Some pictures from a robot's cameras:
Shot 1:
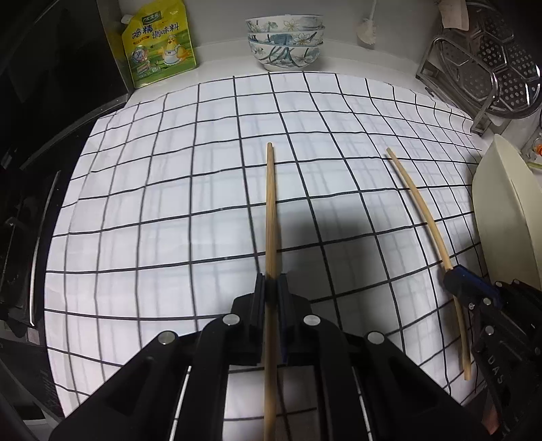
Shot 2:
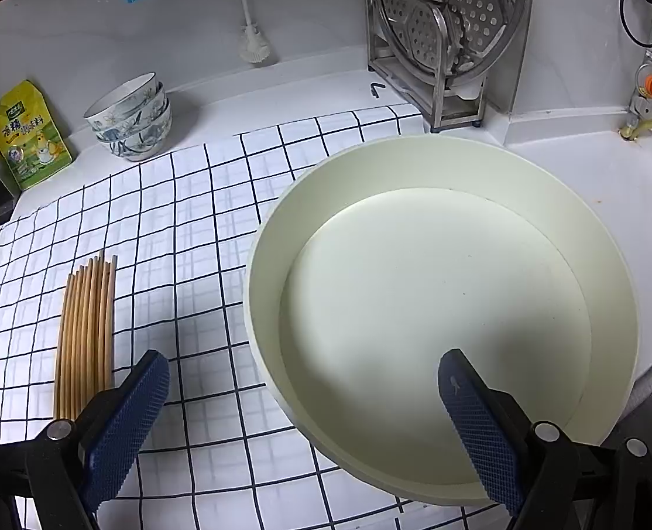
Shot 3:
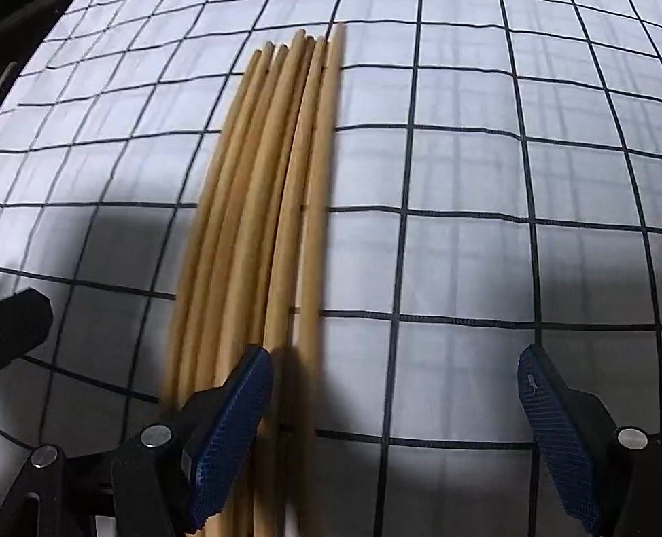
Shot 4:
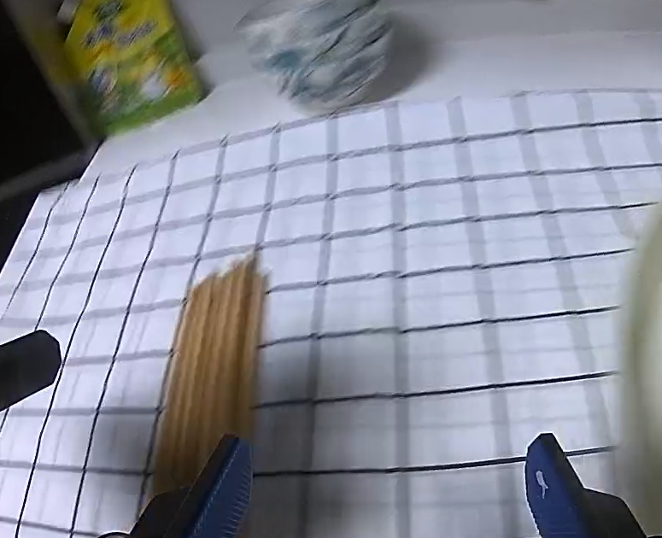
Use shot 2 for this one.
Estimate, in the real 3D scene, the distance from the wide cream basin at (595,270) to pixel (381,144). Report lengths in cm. 21.8 cm
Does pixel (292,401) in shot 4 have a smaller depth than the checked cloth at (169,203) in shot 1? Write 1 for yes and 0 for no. 0
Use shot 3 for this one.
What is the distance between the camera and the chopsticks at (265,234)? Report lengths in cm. 15.1 cm
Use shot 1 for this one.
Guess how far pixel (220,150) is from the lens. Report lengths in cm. 18.2 cm
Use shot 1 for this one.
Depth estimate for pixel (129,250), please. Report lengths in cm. 14.0 cm
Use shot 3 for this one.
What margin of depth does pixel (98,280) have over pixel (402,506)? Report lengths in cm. 5.2 cm
